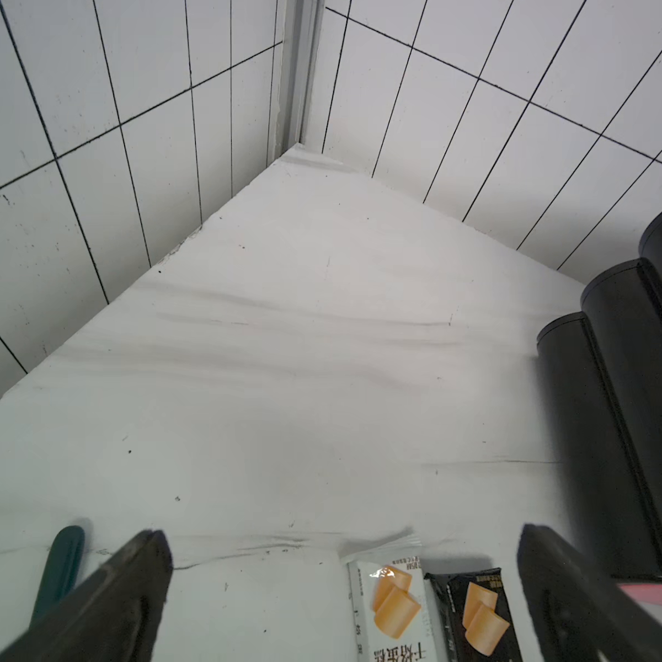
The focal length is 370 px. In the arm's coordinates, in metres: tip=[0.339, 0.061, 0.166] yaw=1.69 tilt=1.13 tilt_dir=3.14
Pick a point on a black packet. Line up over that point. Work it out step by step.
Black packet: pixel (453, 589)
Going straight down, the gripper lands at: (260, 591)
Error right in the picture: about 0.120 m
Error up in the picture: about 0.003 m
Picture right, in the arm's axes = (cos(yaw), sin(yaw)) = (cos(1.69), sin(1.69)) = (-0.119, 0.993)
Picture up, in the arm's axes = (-sin(yaw), cos(yaw)) = (-0.993, -0.119)
Move = error right * picture right + error up * picture up = 0.120 * (-0.119, 0.993) + 0.003 * (-0.993, -0.119) = (-0.017, 0.119) m
New position = tip + move = (0.339, 0.061) + (-0.017, 0.119) = (0.322, 0.180) m
Length of the move = sqrt((-0.017)^2 + 0.119^2) = 0.120 m
Already lined up (within 0.02 m)? 0.120 >= 0.02, so no
